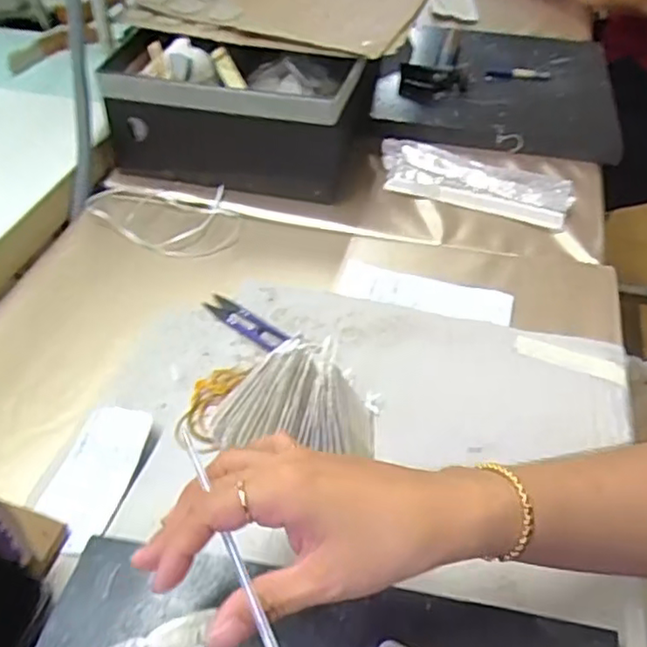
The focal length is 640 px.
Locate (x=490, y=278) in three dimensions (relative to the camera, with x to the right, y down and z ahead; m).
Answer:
(0.153, -0.041, 0.586)

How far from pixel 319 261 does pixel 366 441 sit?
0.228m

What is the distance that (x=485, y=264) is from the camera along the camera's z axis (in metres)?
0.597

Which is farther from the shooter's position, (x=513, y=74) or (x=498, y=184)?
(x=513, y=74)

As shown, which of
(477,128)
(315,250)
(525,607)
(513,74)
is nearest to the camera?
(525,607)

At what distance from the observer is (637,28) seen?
92.5 cm

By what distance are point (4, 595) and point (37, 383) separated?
0.166 metres

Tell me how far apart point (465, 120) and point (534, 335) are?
347 millimetres

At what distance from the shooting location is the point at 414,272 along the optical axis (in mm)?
594

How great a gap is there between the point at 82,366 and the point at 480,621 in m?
0.344

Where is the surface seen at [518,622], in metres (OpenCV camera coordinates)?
(0.106, 0.163, 0.349)

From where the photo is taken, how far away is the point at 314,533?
0.277 metres

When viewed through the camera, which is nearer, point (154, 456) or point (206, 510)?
point (206, 510)

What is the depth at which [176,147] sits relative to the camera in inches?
26.23

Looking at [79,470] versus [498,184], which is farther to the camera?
[498,184]

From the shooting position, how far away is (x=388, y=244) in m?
0.631

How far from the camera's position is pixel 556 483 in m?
0.315

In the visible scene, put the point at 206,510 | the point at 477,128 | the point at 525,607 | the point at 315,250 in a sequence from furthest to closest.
the point at 477,128, the point at 315,250, the point at 525,607, the point at 206,510

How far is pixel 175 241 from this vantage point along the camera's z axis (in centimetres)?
61.4

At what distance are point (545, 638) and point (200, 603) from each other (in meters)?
0.188

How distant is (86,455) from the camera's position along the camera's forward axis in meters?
0.447

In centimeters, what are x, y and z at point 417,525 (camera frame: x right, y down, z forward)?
(4.2, 8.9, 28.2)

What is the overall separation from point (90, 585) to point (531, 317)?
41.7 centimetres
